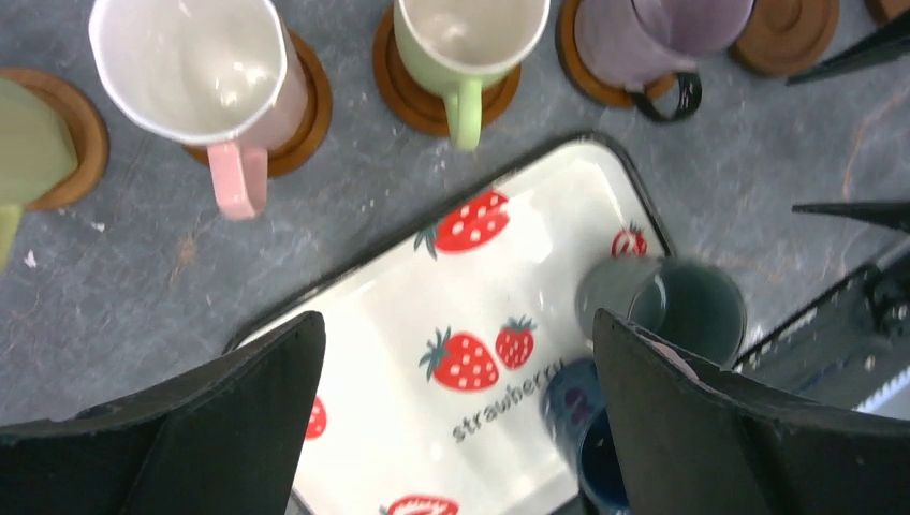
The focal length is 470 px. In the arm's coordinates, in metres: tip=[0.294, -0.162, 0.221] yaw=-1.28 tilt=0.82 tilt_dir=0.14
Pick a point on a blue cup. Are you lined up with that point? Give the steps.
Blue cup: at (576, 421)
Where the gripper would land if lowered straight down: (414, 264)
Gap right in the image ≈ 0.104 m
Gap up in the image ≈ -0.102 m
Image right, in the arm's axes = (cos(yaw), sin(yaw)) = (cos(-1.28), sin(-1.28)) = (0.287, -0.958)
Image up, in the arm's axes = (-sin(yaw), cos(yaw)) = (0.958, 0.287)
Move = gap right × image right + gap up × image up = 0.104 × (0.287, -0.958) + (-0.102) × (0.958, 0.287) = (-0.068, -0.129) m
Target = tip + move = (0.294, -0.162) + (-0.068, -0.129) = (0.226, -0.291) m
Length of the move = √((-0.068)² + (-0.129)²) = 0.146 m
Lined up (within 0.02 m)? 0.146 ≥ 0.02, so no
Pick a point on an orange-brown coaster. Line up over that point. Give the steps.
Orange-brown coaster: at (289, 156)
Where the gripper would land if lowered straight down: (414, 264)
Gap right in the image ≈ -0.087 m
Gap up in the image ≈ 0.078 m
Image right, in the arm's axes = (cos(yaw), sin(yaw)) = (cos(-1.28), sin(-1.28)) = (0.287, -0.958)
Image up, in the arm's axes = (-sin(yaw), cos(yaw)) = (0.958, 0.287)
Move = gap right × image right + gap up × image up = -0.087 × (0.287, -0.958) + 0.078 × (0.958, 0.287) = (0.050, 0.106) m
Target = tip + move = (0.294, -0.162) + (0.050, 0.106) = (0.344, -0.056) m
Length of the move = √(0.050² + 0.106²) = 0.117 m
Lined up before the move (within 0.02 m)? 0.117 ≥ 0.02, so no
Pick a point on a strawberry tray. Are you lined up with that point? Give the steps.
Strawberry tray: at (453, 332)
Where the gripper would land if lowered straight down: (414, 264)
Gap right in the image ≈ 0.030 m
Gap up in the image ≈ -0.054 m
Image right, in the arm's axes = (cos(yaw), sin(yaw)) = (cos(-1.28), sin(-1.28)) = (0.287, -0.958)
Image up, in the arm's axes = (-sin(yaw), cos(yaw)) = (0.958, 0.287)
Move = gap right × image right + gap up × image up = 0.030 × (0.287, -0.958) + (-0.054) × (0.958, 0.287) = (-0.043, -0.044) m
Target = tip + move = (0.294, -0.162) + (-0.043, -0.044) = (0.251, -0.206) m
Length of the move = √((-0.043)² + (-0.044)²) = 0.062 m
Lined up (within 0.02 m)? 0.062 ≥ 0.02, so no
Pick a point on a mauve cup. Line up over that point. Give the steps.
Mauve cup: at (643, 38)
Where the gripper would land if lowered straight down: (414, 264)
Gap right in the image ≈ 0.132 m
Gap up in the image ≈ 0.142 m
Image right, in the arm's axes = (cos(yaw), sin(yaw)) = (cos(-1.28), sin(-1.28)) = (0.287, -0.958)
Image up, in the arm's axes = (-sin(yaw), cos(yaw)) = (0.958, 0.287)
Move = gap right × image right + gap up × image up = 0.132 × (0.287, -0.958) + 0.142 × (0.958, 0.287) = (0.174, -0.086) m
Target = tip + move = (0.294, -0.162) + (0.174, -0.086) = (0.468, -0.248) m
Length of the move = √(0.174² + (-0.086)²) = 0.194 m
Lined up before the move (within 0.02 m)? 0.194 ≥ 0.02, so no
